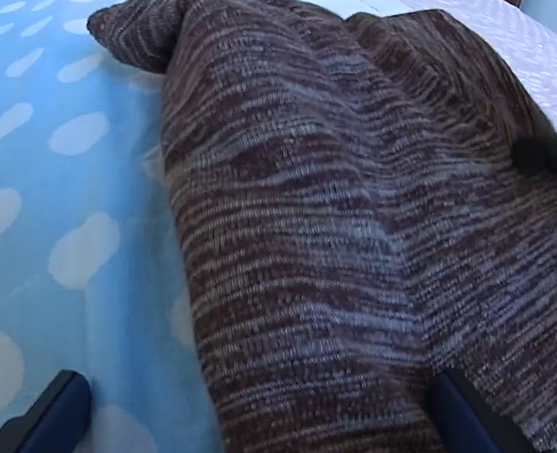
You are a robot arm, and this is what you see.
what depth is the spot at pixel column 124, row 121 at
(in inches)

6.8 inches.

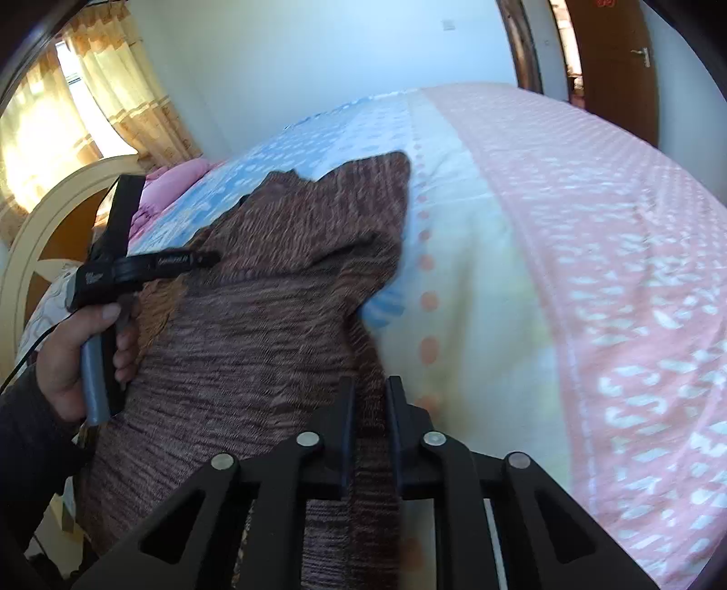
what depth is the spot at pixel column 212, row 204 at
(in inches)

20.0 inches.

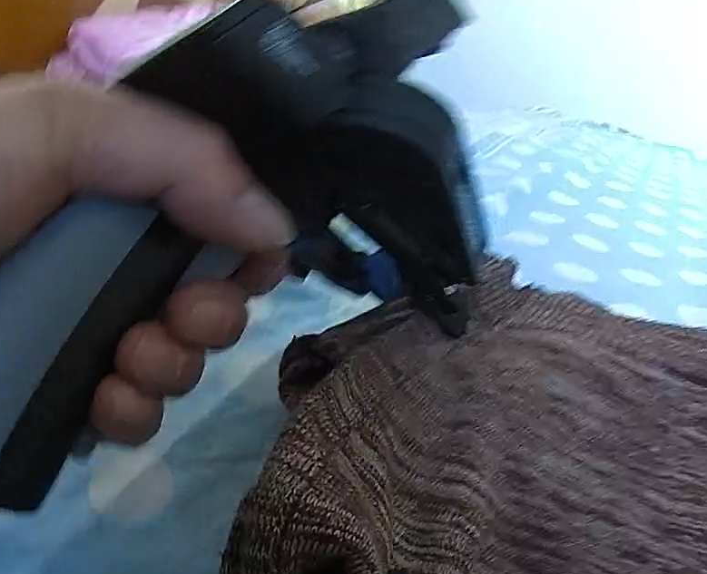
what depth is the spot at pixel column 674, row 467 at
(in inches)

6.7 inches.

